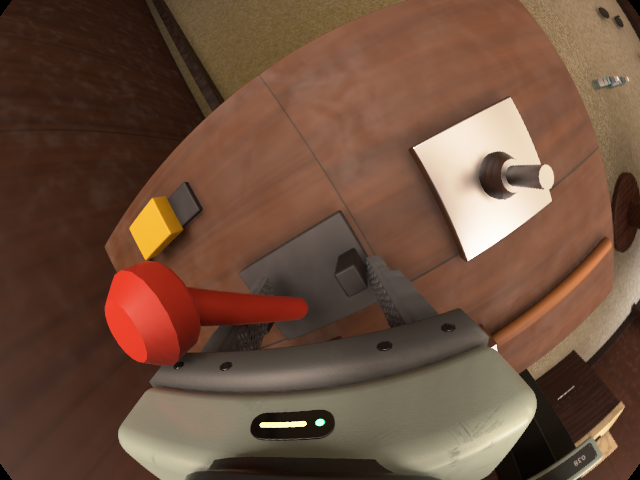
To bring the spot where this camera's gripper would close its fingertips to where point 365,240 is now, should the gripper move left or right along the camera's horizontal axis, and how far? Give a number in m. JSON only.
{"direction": "right", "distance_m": 0.040}

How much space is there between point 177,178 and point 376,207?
20.4 cm

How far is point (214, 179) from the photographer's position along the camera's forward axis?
207 millimetres

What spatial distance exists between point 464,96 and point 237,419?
253 mm

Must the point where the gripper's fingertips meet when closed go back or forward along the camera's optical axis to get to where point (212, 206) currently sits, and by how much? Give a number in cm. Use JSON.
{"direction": "forward", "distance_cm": 3.2}

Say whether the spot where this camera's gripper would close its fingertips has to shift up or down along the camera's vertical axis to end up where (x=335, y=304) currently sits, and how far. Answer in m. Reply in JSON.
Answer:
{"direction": "down", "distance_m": 0.024}

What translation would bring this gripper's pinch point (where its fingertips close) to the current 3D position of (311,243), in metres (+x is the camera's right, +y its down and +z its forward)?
(-0.007, -0.030, 0.008)

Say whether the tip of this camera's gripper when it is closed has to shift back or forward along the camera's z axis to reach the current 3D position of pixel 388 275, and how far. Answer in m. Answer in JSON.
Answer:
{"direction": "back", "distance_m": 0.049}

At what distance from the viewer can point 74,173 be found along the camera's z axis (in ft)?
0.896

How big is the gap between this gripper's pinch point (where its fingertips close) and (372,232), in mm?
62

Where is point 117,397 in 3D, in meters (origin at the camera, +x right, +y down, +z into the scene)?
(-0.302, 0.235, 0.200)

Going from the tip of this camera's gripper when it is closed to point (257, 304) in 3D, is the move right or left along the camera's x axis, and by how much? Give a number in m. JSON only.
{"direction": "left", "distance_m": 0.031}

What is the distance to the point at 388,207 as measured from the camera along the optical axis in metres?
0.191

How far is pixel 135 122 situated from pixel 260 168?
2.135 feet

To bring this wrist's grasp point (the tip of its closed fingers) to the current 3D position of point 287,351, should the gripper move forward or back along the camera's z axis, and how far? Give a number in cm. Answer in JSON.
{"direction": "back", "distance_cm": 11.4}

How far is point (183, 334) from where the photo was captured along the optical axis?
0.059 m

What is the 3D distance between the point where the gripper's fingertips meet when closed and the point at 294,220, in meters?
0.059

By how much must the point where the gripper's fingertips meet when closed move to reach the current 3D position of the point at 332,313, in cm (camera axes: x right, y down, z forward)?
(1.1, 3.4, 2.2)

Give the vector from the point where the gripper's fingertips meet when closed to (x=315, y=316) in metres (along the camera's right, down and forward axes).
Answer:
(-0.004, 0.038, 0.025)

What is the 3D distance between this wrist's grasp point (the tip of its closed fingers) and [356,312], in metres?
0.064
